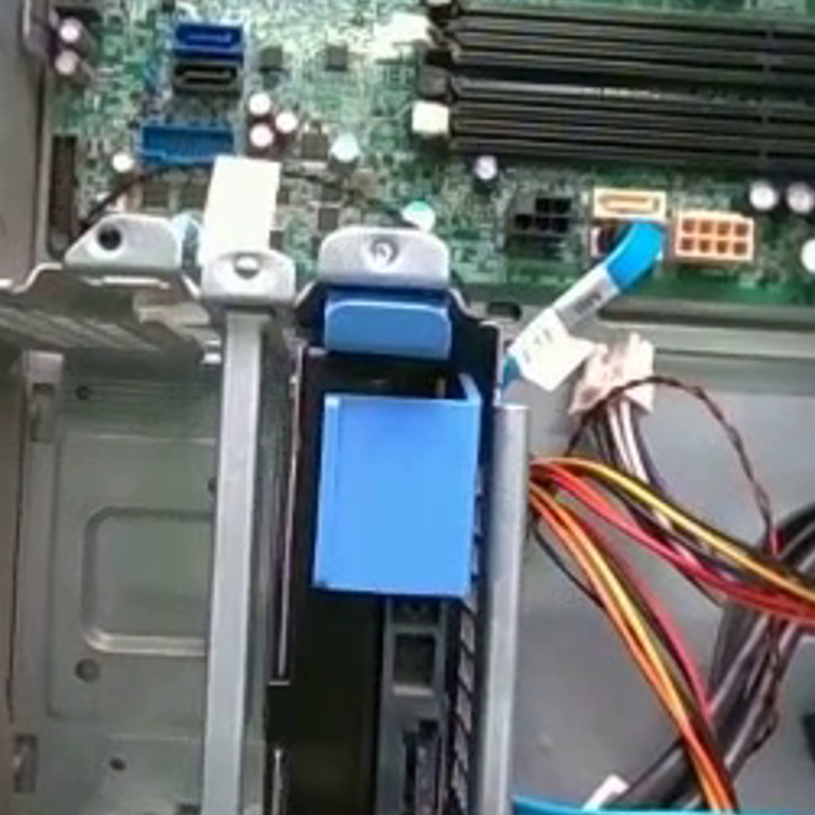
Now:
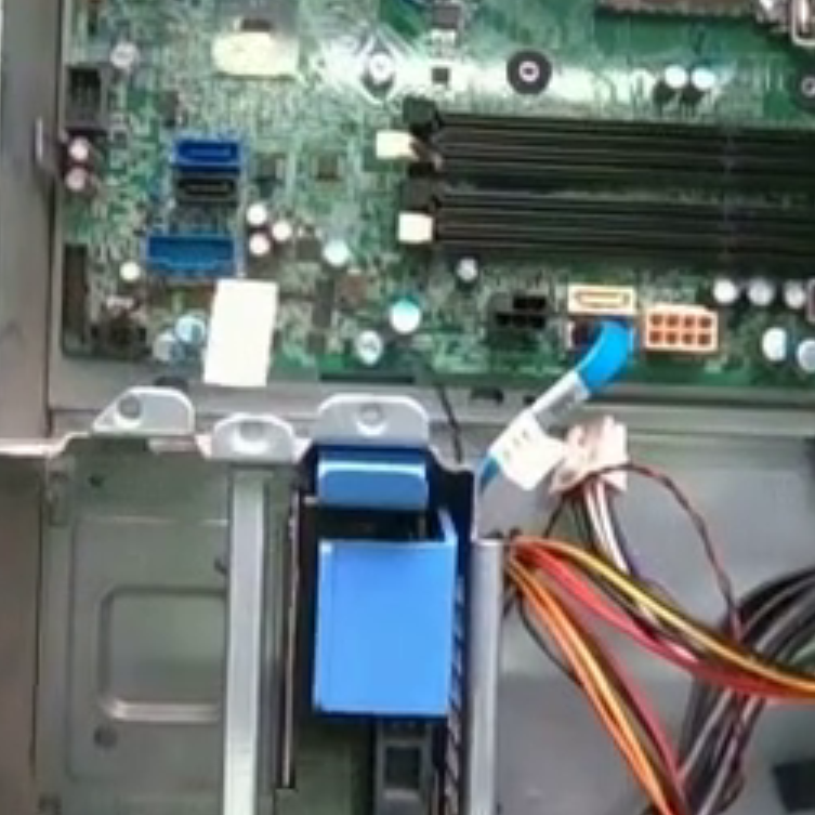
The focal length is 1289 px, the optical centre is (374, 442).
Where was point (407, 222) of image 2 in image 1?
[422, 112]
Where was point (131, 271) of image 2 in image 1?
[124, 162]
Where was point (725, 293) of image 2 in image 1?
[763, 200]
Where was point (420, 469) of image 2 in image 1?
[441, 310]
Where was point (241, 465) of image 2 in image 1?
[235, 306]
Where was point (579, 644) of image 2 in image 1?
[603, 566]
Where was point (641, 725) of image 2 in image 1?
[669, 653]
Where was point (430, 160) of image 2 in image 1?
[447, 49]
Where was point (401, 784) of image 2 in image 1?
[411, 678]
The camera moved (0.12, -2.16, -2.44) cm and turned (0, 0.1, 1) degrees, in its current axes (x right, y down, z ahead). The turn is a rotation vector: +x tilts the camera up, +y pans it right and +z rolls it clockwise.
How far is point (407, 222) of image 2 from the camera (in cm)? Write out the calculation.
In image 1: (422, 112)
Lens distortion: small
Without the rotation = (422, 112) rotated by (0, -0.1, -1) degrees = (414, 111)
Parallax in y = 111 - 222 = -111 px
Pixels from centre = 111 - 442 = -331 px
Depth = (focal length × move down - pixels from centre × move ahead) / parallax = (1289 × (-2.16) - (-331) × (-2.44)) / (-111) = (-2784.24 - 807.64) / (-111) = -3591.88 / (-111) = 32.4 cm
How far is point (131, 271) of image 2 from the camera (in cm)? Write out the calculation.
In image 1: (124, 162)
Lens distortion: small
Without the rotation = (124, 162) rotated by (0, -0.1, -1) degrees = (117, 166)
Parallax in y = 166 - 271 = -105 px
Pixels from centre = 166 - 442 = -276 px
Depth = (focal length × move down - pixels from centre × move ahead) / parallax = (1289 × (-2.16) - (-276) × (-2.44)) / (-105) = (-2784.24 - 673.44) / (-105) = -3457.68 / (-105) = 32.9 cm
